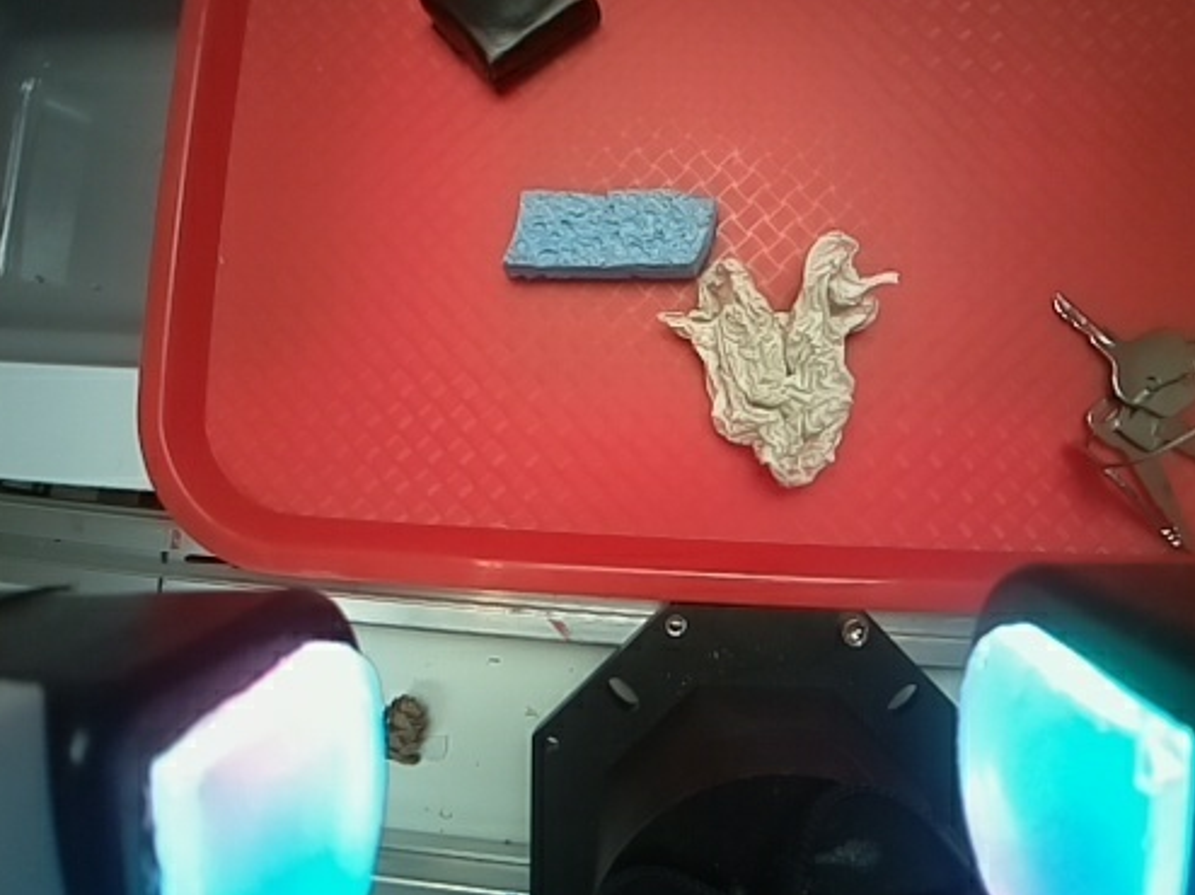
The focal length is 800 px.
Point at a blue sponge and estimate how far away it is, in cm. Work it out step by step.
Location: (610, 231)
Endpoints: (514, 233), (715, 236)
Size in the image = sqrt((715 - 514)^2 + (236 - 233)^2) = 201 px
Real size: about 6.9 cm
Distance = focal length * real size / size in the image = 800 * 6.9 / 201 = 27.5 cm
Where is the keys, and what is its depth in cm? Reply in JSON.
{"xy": [1152, 397], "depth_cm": 27.1}
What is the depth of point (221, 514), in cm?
27.3
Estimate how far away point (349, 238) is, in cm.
29.3
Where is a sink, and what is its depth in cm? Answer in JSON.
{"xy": [25, 170], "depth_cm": 30.4}
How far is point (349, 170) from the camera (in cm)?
29.6
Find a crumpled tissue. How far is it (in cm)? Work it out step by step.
Location: (787, 368)
Endpoints: (714, 427), (857, 253)
Size in the image = sqrt((857 - 714)^2 + (427 - 253)^2) = 225 px
Real size: about 7.3 cm
Distance = focal length * real size / size in the image = 800 * 7.3 / 225 = 26.0 cm
